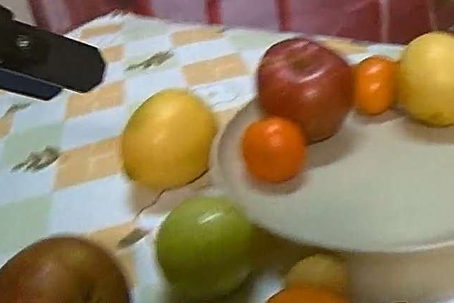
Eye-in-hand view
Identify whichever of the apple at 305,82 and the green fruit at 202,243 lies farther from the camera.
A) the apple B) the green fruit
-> A
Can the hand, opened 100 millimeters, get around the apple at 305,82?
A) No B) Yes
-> B
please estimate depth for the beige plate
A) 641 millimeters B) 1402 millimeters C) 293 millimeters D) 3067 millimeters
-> C
